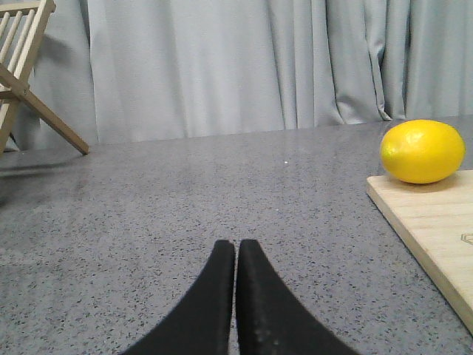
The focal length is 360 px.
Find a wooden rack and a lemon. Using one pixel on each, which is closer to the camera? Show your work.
Wooden rack: pixel (26, 67), depth ≈ 53.2 cm
Lemon: pixel (421, 151), depth ≈ 33.8 cm
Compare the depths: 33.8 < 53.2
Closer: lemon
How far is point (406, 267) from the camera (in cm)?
28.0
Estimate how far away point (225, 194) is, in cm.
44.4
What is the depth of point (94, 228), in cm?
39.1
